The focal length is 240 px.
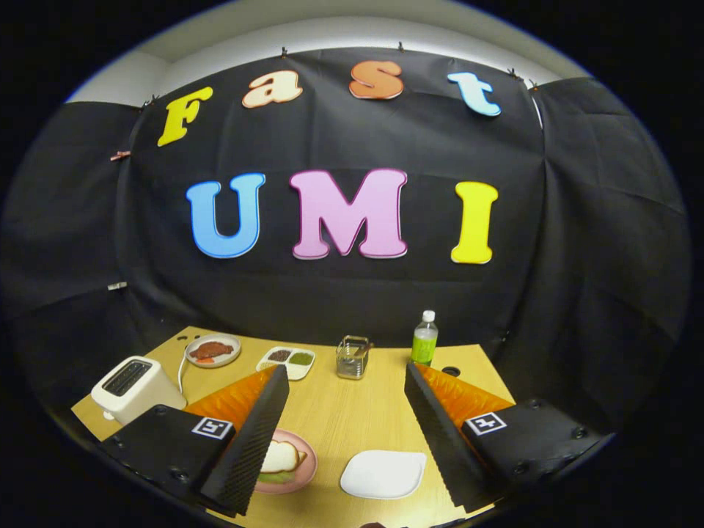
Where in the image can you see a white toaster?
(133, 387)

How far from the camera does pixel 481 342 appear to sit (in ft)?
2.671

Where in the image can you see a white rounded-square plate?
(383, 474)

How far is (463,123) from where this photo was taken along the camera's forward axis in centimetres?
65.2

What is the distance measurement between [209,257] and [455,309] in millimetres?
928

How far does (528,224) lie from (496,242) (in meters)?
0.175

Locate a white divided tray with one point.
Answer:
[286,361]

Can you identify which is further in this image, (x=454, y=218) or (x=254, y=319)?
(x=254, y=319)

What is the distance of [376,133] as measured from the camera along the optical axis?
0.677m

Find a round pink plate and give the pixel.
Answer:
(301,469)

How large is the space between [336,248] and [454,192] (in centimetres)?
43.9

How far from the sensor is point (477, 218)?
0.720 meters

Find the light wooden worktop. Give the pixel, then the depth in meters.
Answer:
(342,414), 0.435 meters

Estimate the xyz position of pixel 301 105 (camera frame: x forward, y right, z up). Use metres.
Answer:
(0.658, -0.173, 0.642)

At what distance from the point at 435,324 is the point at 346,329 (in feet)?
1.056

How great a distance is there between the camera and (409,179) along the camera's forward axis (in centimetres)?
70.4

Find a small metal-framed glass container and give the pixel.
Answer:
[353, 357]

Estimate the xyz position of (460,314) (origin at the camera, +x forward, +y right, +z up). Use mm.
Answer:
(791, 392, -204)

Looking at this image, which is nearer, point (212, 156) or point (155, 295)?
point (212, 156)

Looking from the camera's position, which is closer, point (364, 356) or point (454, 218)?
point (364, 356)

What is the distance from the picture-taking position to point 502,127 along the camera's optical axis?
64.1 centimetres

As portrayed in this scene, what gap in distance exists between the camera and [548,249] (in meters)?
0.665

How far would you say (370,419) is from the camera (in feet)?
1.366
